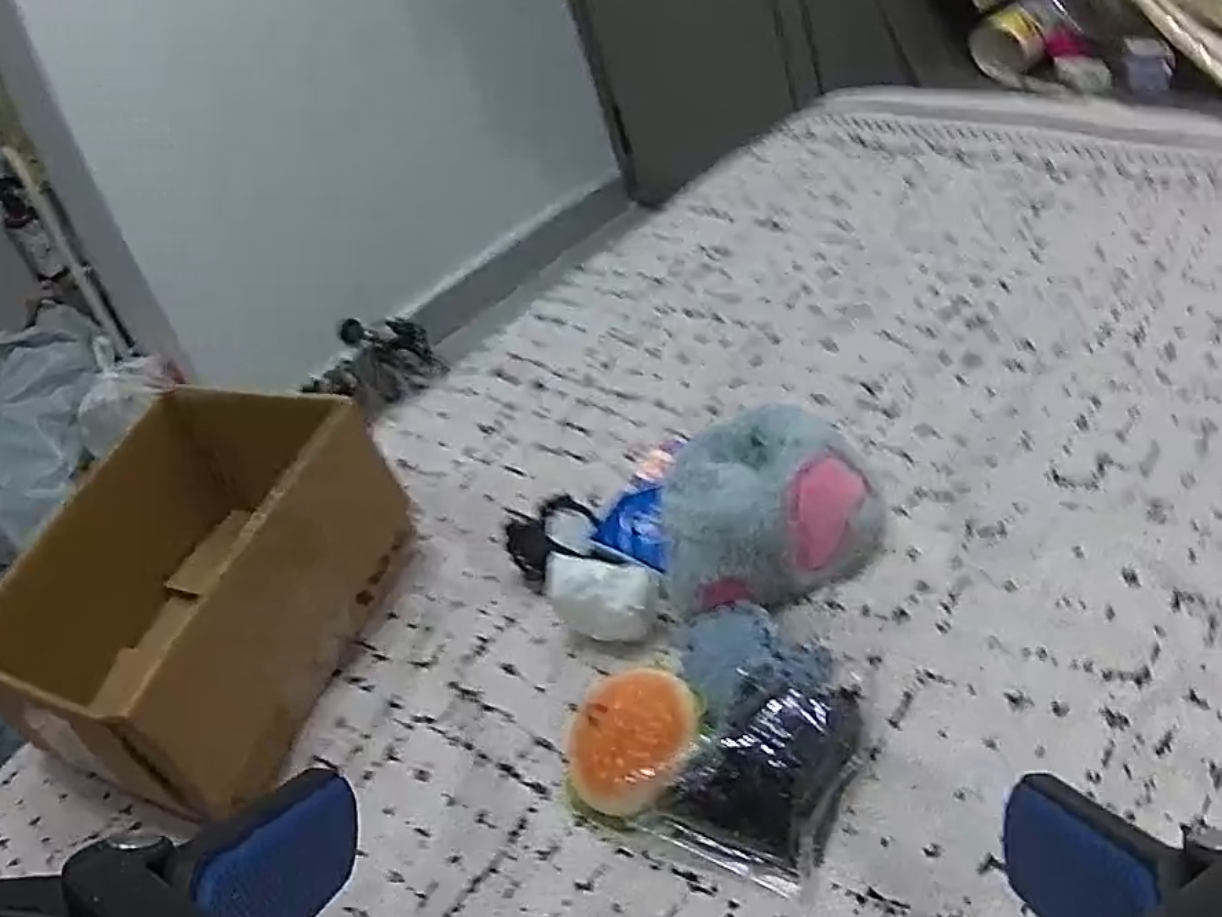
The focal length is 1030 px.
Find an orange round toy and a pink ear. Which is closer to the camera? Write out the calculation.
Orange round toy: pixel (630, 740), depth: about 38.1 cm
Pink ear: pixel (829, 490), depth: about 42.2 cm
Comparison: 38.1 < 42.2
Answer: orange round toy
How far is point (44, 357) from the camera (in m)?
1.44
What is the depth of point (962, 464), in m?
0.47
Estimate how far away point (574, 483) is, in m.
0.54
